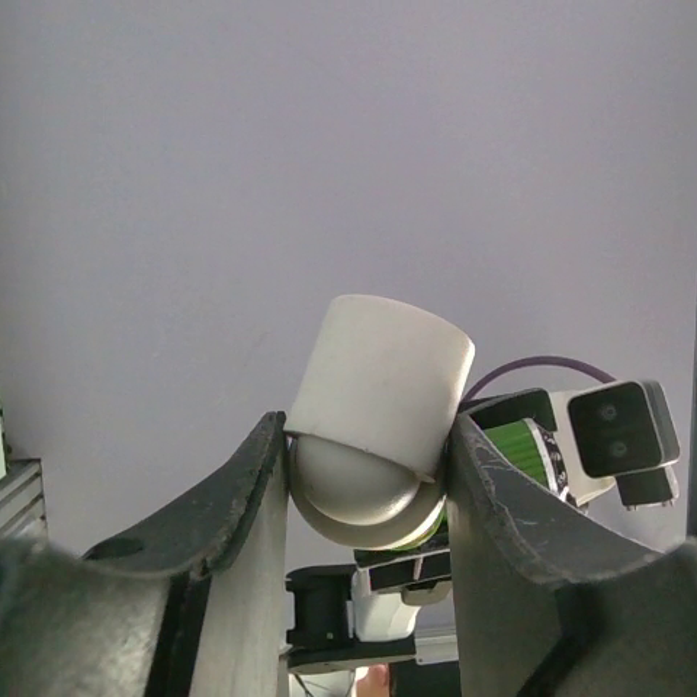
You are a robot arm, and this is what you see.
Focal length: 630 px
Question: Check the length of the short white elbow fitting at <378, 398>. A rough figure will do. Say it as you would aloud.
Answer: Five centimetres

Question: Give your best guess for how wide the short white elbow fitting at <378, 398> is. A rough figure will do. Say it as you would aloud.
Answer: Three centimetres

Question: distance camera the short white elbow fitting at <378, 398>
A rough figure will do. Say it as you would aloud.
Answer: Twelve centimetres

